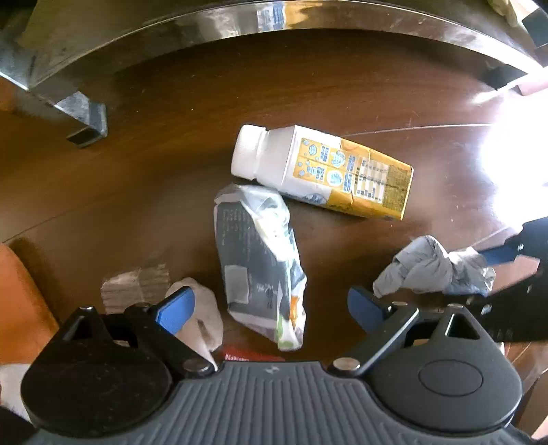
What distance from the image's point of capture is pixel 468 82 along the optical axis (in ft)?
0.740

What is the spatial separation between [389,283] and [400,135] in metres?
0.141

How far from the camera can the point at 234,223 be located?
0.403 feet

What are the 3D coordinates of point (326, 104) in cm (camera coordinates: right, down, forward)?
(5.0, -11.0, 20.7)

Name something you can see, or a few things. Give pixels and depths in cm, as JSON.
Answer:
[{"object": "flattened snack bag", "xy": [260, 260], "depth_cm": 11.9}, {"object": "twisted grey wrapper", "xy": [428, 270], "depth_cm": 19.8}, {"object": "yellow drink carton", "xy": [329, 171], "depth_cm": 16.1}]

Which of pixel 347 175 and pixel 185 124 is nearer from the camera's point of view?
pixel 347 175

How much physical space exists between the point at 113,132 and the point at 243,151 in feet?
0.437

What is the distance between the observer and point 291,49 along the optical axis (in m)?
0.200

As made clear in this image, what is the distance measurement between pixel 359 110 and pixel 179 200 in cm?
17.9

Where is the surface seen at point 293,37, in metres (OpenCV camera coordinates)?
(0.022, -0.186, 0.200)

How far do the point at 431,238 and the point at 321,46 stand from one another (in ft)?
0.692

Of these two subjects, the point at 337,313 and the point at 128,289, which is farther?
the point at 337,313

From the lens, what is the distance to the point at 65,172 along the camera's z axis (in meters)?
0.184

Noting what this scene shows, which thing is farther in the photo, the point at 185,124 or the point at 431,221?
the point at 431,221

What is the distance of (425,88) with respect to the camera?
0.218 meters

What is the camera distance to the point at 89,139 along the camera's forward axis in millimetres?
180

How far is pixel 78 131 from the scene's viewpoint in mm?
162

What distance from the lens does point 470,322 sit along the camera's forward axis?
0.228 feet
